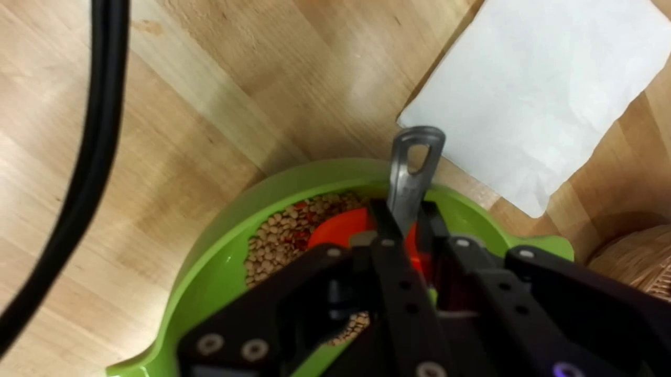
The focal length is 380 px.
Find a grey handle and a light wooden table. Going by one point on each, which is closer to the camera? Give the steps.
Grey handle: at (410, 177), depth ≈ 15.2 cm
Light wooden table: at (210, 105), depth ≈ 21.8 cm
Depths: 15.2 < 21.8
Closer: grey handle
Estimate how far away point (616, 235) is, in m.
0.33
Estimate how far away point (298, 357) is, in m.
0.11
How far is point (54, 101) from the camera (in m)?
0.20
